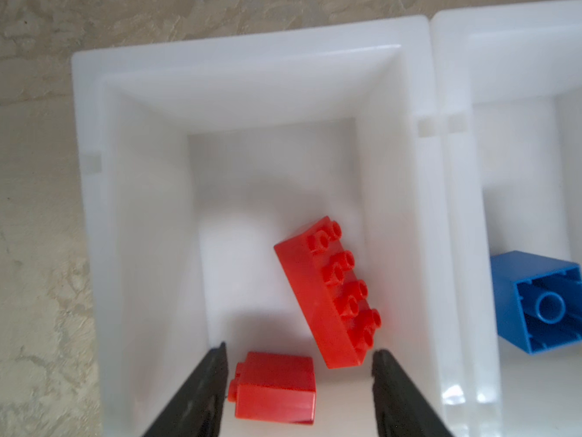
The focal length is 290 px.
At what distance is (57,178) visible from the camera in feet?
0.585

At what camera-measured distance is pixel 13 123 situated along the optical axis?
178 mm

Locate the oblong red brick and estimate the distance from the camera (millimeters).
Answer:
(327, 297), 131 millimeters

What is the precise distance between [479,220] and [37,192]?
228 millimetres

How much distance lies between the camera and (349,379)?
173mm

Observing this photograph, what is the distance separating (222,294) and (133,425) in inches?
3.03

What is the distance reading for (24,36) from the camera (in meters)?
0.175

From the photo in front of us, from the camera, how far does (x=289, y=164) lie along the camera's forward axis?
0.553 ft

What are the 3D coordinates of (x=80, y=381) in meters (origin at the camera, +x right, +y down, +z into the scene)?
(-0.124, 0.089, 0.183)

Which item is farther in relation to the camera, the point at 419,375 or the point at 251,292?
the point at 251,292

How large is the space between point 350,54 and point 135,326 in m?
0.114

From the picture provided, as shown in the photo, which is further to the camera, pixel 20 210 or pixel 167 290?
pixel 20 210

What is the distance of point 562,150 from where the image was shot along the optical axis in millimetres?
160

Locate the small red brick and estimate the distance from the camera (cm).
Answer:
(275, 388), 14.2 cm

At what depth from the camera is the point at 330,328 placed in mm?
134

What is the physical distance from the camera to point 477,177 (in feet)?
0.294

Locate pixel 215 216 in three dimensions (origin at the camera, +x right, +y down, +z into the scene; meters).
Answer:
(-0.043, -0.001, 0.171)

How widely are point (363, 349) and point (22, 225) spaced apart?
0.669 feet

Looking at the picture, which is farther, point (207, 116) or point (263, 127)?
point (263, 127)
